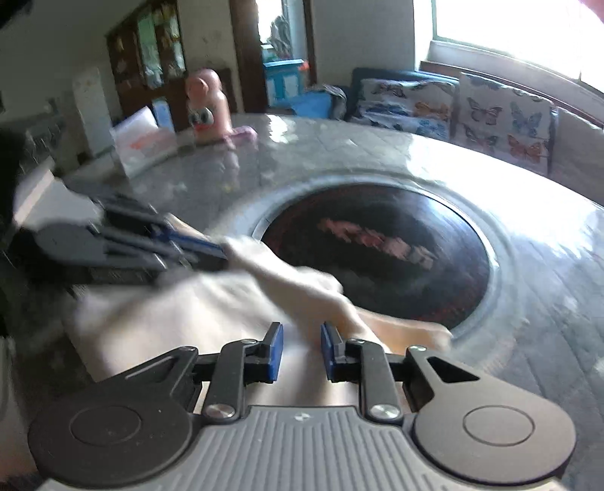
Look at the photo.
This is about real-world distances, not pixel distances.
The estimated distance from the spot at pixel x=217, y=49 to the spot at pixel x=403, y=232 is 2.957 metres.
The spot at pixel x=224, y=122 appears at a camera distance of 0.513 metres.
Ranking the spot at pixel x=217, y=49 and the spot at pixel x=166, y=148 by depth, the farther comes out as the spot at pixel x=217, y=49.
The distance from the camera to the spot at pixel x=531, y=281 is 0.200 metres.
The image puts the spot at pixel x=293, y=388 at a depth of 0.138 metres.
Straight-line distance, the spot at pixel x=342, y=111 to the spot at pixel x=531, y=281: 1.678 metres.
